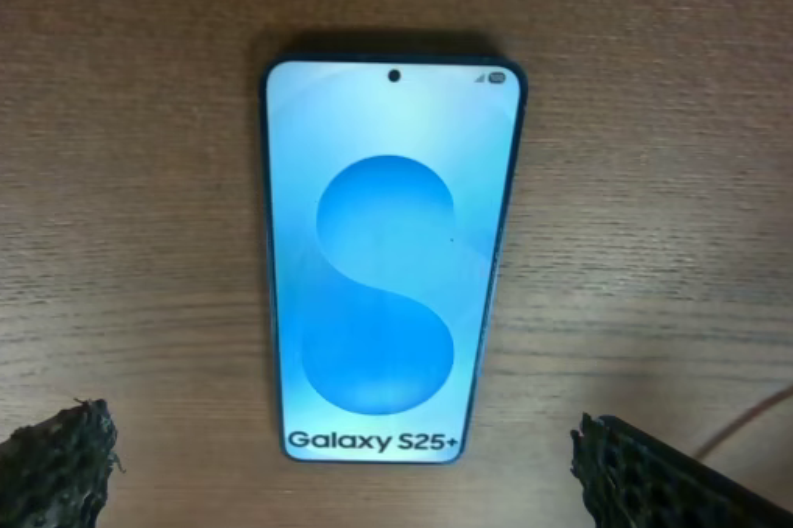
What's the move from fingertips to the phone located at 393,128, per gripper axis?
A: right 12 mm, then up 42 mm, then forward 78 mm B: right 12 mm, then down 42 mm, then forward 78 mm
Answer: A
